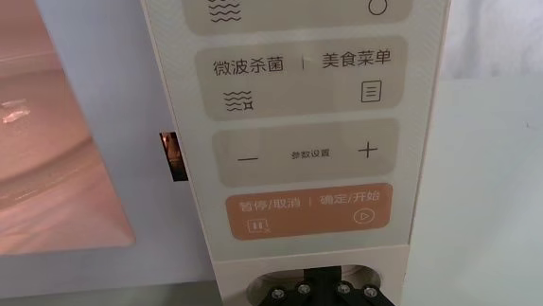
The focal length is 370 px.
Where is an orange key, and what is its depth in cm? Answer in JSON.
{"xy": [308, 210], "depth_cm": 13.4}
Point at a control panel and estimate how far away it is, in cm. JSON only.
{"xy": [292, 74], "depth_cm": 10.5}
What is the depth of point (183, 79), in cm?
10.3
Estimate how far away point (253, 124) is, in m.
0.112
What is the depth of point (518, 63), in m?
0.499
